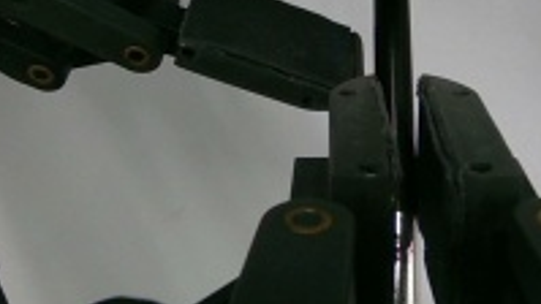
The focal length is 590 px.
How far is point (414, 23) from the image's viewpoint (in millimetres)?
216

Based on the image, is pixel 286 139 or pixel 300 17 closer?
pixel 300 17

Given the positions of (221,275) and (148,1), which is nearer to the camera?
(148,1)

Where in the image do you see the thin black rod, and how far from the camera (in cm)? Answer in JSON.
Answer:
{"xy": [392, 23], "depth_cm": 9.3}

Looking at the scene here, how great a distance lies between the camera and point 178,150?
0.231 m

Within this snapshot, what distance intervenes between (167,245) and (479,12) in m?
0.147

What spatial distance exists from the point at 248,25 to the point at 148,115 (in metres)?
0.118

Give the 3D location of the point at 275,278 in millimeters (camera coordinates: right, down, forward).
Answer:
(1, 13, 63)

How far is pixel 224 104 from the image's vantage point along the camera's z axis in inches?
8.99

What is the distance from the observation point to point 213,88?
0.229 metres

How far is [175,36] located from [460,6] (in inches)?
5.02

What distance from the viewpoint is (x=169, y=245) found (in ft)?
0.756

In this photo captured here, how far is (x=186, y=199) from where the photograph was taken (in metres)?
0.230

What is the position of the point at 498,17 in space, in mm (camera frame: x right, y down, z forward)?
(86, -51, 211)

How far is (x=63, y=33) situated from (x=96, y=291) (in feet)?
0.439

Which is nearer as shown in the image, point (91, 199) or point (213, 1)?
point (213, 1)

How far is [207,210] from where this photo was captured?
0.749 feet

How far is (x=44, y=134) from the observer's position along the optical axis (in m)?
0.240
